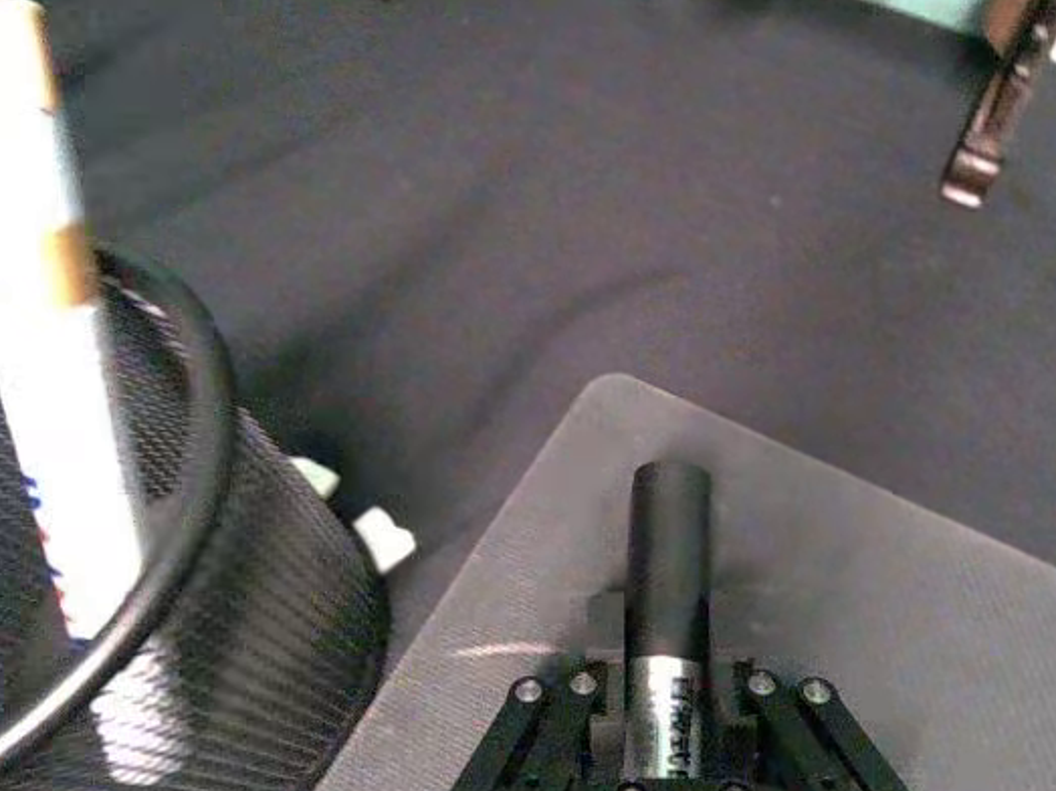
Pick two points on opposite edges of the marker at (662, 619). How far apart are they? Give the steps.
Real span ≈ 1.6 cm
Opposite edges: (626, 619), (707, 621)
Span in pixels = √((707 − 626)² + (621 − 619)²) = 81 px
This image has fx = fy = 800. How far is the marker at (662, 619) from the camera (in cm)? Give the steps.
Depth = focal length × real span / span in pixels = 800 × 1.6 / 81 = 15.8 cm
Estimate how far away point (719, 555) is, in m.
0.20
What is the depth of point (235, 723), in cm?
13.2
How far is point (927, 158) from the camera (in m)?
0.28
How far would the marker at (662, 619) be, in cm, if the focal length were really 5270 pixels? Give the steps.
Depth = focal length × real span / span in pixels = 5270 × 1.6 / 81 = 104.1 cm
